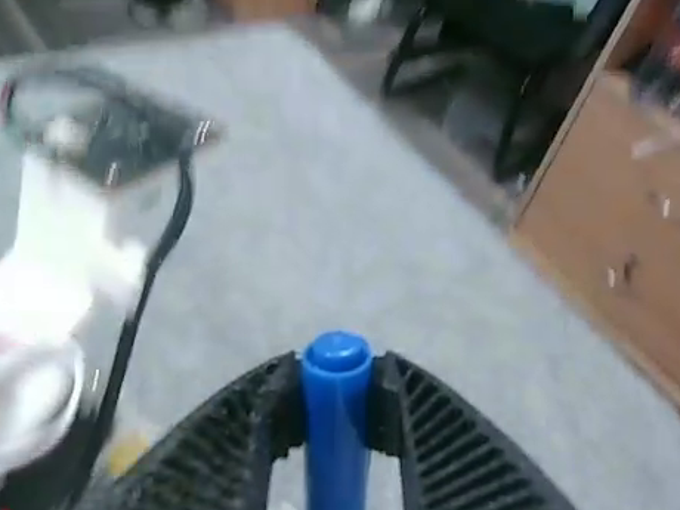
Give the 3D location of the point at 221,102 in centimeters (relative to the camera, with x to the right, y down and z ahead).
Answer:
(-11.5, -14.8, 66.4)

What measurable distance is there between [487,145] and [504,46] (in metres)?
0.336

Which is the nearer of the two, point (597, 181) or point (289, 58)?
point (289, 58)

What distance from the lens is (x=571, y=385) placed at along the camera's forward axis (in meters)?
0.509

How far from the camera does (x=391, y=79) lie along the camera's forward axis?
81.23 inches

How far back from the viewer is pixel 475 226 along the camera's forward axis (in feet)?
2.021

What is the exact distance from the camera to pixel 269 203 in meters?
0.580

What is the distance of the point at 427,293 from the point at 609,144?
0.887 m

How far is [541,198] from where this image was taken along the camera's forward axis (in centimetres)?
144.2

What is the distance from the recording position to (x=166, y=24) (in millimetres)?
2129

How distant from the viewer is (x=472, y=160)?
6.352 feet

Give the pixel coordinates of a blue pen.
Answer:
(337, 419)

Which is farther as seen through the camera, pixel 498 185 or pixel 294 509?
pixel 498 185

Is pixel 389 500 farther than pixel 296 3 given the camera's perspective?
No

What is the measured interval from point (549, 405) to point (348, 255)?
0.200 meters

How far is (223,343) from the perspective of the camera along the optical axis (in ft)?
1.560

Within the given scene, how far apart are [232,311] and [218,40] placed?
365 millimetres

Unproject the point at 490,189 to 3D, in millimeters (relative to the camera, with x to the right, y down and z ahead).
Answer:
(424, -185, 1858)

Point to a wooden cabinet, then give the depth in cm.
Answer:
(667, 235), 122.8 cm
